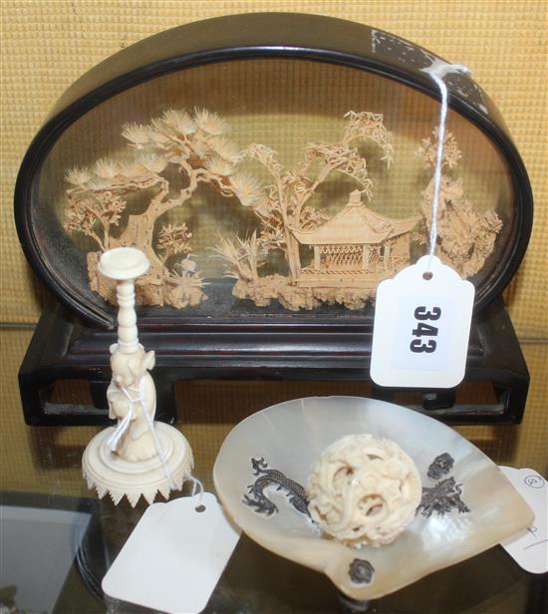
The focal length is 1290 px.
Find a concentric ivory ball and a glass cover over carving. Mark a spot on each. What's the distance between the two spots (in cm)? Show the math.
Concentric ivory ball: at (364, 490), depth ≈ 47.0 cm
Glass cover over carving: at (267, 190), depth ≈ 54.3 cm
Gap in the image plane ≈ 12.2 cm
Depth gap = 54.3 - 47.0 = 7.3 cm
Total distance = √(gap in the image plane² + depth gap²) = √(12.2² + 7.3²) = 14.2 cm
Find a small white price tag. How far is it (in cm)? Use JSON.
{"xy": [421, 327], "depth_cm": 52.6}
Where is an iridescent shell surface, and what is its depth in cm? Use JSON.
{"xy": [416, 543], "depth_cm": 49.1}
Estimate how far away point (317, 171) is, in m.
0.550
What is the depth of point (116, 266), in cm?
47.4
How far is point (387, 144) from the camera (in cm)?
53.4
